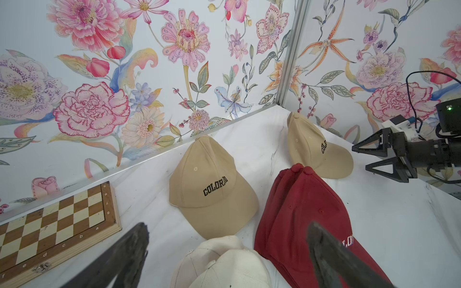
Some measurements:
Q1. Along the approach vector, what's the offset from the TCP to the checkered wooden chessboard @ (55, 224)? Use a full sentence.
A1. The forward offset of the checkered wooden chessboard @ (55, 224) from the gripper's fingertips along the gripper's pointing direction is 15.0cm.

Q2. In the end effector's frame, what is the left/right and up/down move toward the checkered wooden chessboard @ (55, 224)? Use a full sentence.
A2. The alignment correction needed for the checkered wooden chessboard @ (55, 224) in the gripper frame is 33.9cm left and 19.2cm down.

